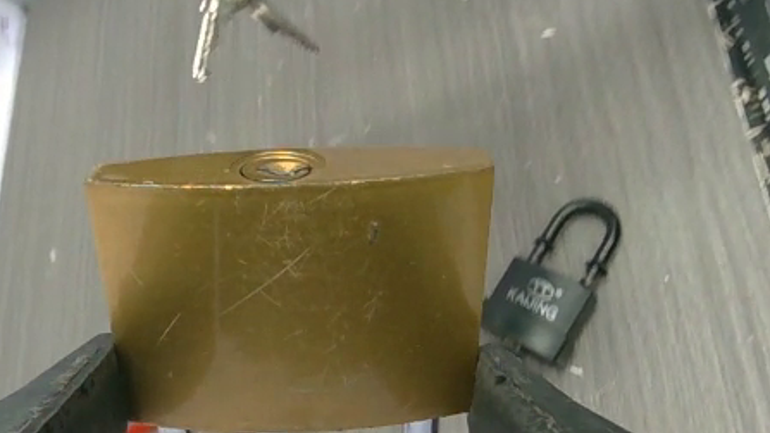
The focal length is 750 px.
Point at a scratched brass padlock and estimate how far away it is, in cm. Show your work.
Position in the image: (291, 287)
Edges: (105, 296), (484, 285)
Size in the image = sqrt((484 - 105)^2 + (296 - 285)^2) = 379 px
Real size ≈ 6.6 cm
Distance from the camera = focal length * real size / size in the image = 750 * 6.6 / 379 = 13.1 cm
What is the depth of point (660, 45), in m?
0.46
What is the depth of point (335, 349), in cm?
12.8
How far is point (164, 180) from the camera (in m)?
0.12
